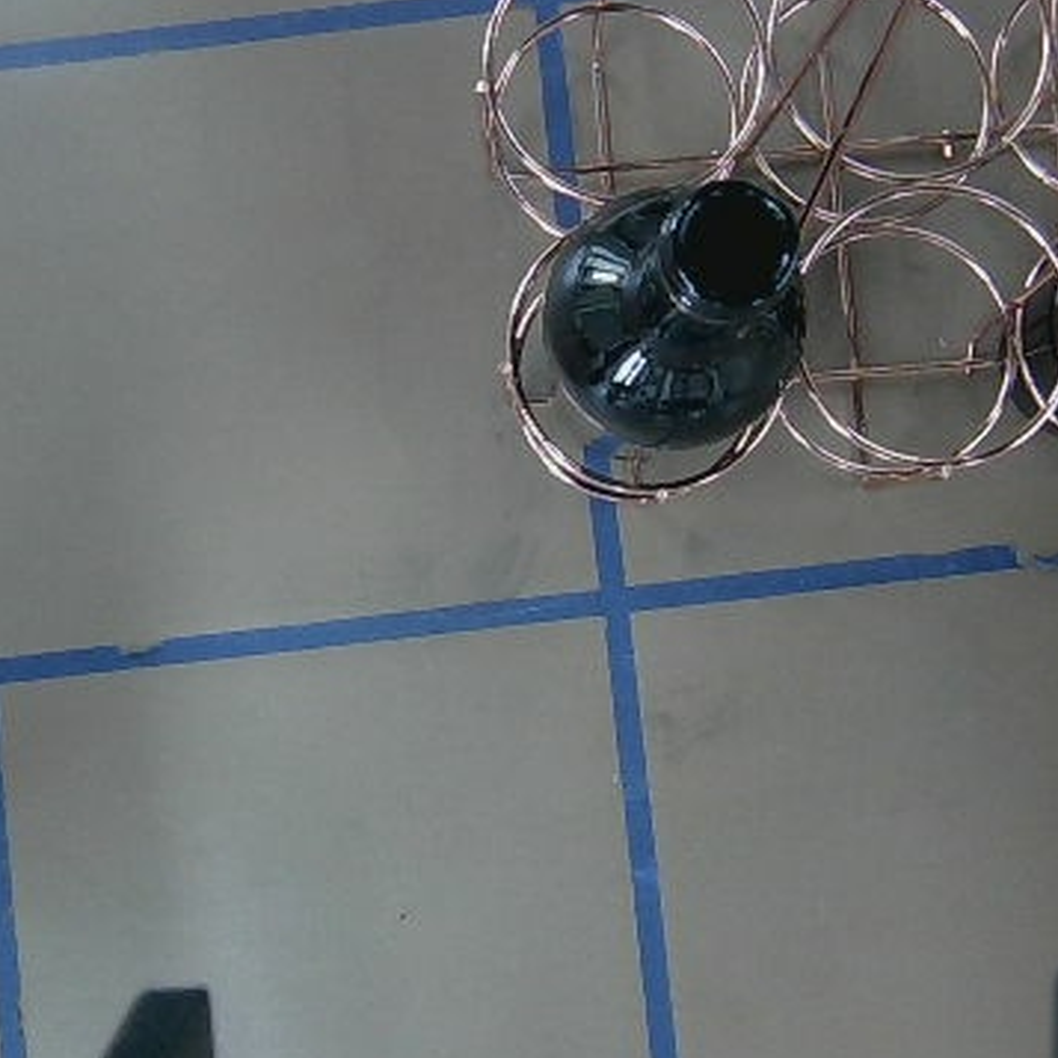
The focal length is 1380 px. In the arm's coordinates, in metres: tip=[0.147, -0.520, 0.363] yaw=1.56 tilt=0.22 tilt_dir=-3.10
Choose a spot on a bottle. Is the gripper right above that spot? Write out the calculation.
Bottle: pixel (697, 371)
Where the gripper would land: (573, 762)
Offset right in the image ≈ 0.032 m
Offset up in the image ≈ 0.109 m
Image right, in the arm's axes = (cos(yaw), sin(yaw)) = (cos(1.56), sin(1.56)) = (0.011, 1.000)
Image up, in the arm's axes = (-sin(yaw), cos(yaw)) = (-1.000, 0.011)
Move = offset right × image right + offset up × image up = 0.032 × (0.011, 1.000) + 0.109 × (-1.000, 0.011) = (-0.109, 0.033) m
New position = tip + move = (0.147, -0.520) + (-0.109, 0.033) = (0.038, -0.487) m
Distance to move = √((-0.109)² + 0.033²) = 0.114 m
Lined up (within 0.02 m)? 0.114 ≥ 0.02, so no
